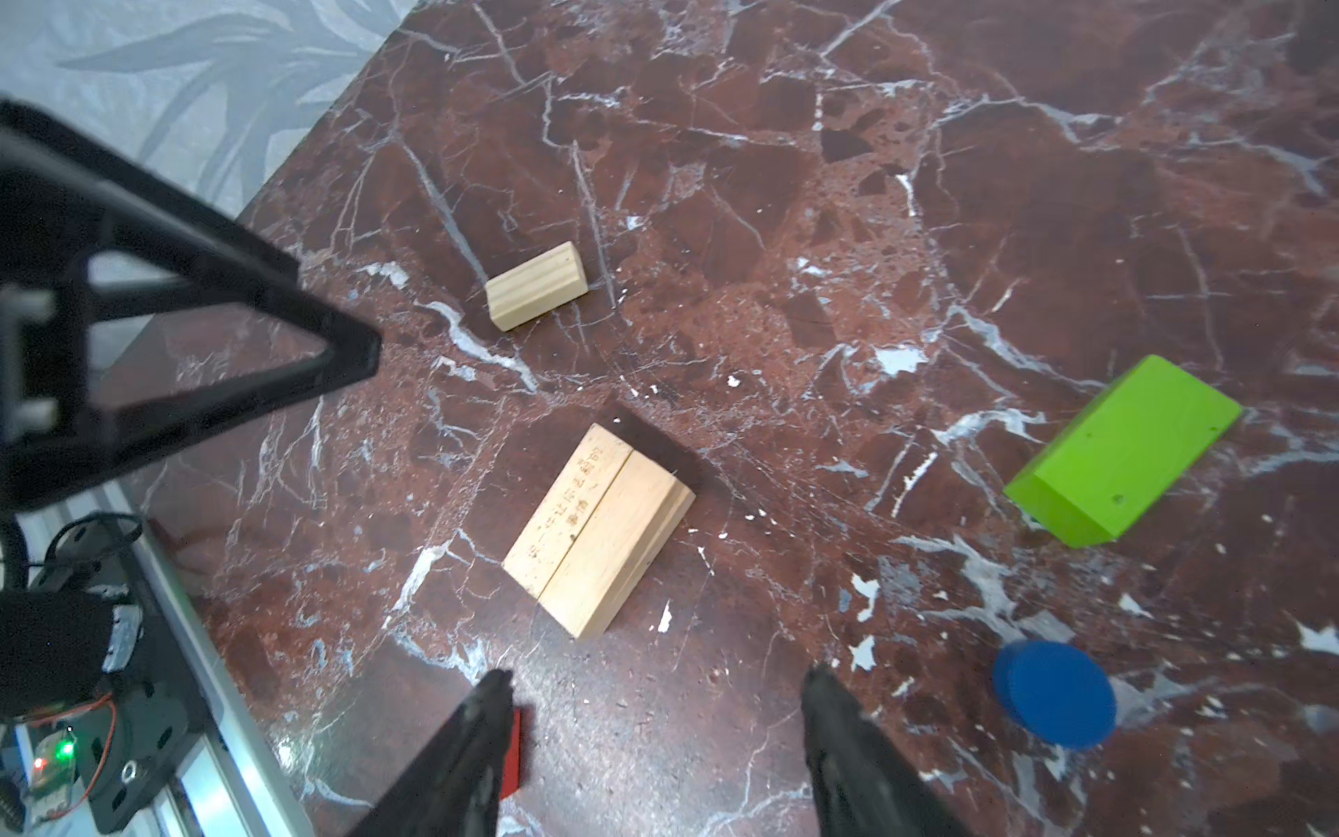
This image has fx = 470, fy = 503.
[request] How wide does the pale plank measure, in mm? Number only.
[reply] 33
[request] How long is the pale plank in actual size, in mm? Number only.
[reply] 63
